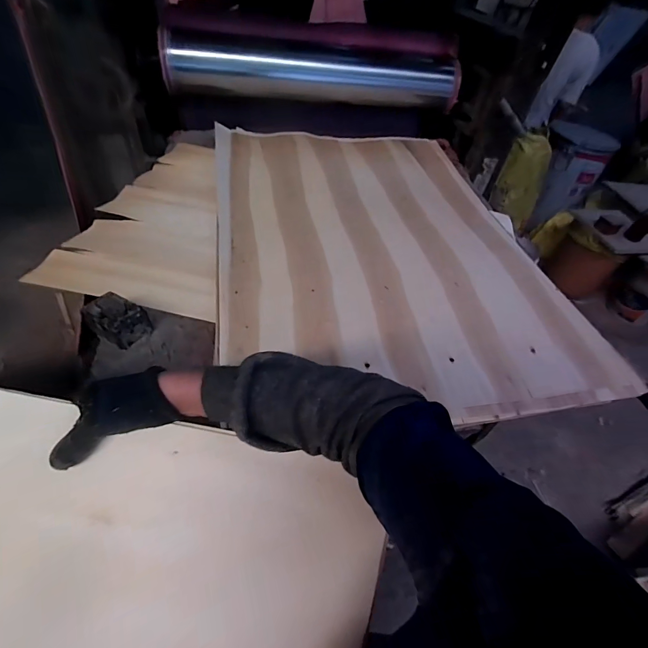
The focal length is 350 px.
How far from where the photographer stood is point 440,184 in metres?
1.296

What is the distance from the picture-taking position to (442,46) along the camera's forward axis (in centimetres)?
146.3

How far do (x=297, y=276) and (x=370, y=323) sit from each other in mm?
225

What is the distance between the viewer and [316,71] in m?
1.525

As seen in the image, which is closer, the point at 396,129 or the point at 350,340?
the point at 350,340

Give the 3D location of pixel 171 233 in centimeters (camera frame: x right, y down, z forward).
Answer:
(-41.8, -25.0, 98.2)

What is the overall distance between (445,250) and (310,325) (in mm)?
468

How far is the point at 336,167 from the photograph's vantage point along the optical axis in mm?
1271

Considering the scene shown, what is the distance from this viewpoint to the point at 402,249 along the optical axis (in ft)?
3.231

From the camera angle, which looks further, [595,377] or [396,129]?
[396,129]

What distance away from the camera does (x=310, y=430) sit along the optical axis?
1.093ft

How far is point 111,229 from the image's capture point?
3.255ft

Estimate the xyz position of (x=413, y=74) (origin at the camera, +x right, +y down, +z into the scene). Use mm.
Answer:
(401, -1114, 1540)

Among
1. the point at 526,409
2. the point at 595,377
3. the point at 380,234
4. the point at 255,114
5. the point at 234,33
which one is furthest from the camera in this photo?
the point at 234,33

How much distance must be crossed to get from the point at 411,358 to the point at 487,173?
132.2 centimetres

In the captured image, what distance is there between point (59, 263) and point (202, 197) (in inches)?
16.42

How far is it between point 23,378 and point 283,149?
1588 mm

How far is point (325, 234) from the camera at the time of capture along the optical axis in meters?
1.005

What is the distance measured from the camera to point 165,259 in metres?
0.911

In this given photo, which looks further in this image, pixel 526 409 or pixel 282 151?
pixel 282 151

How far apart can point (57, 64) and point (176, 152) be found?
38.4 centimetres

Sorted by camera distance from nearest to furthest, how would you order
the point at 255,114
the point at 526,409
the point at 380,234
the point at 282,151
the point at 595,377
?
the point at 526,409 < the point at 595,377 < the point at 380,234 < the point at 282,151 < the point at 255,114

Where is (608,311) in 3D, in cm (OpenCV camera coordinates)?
(181.9, -8.1, 218.5)
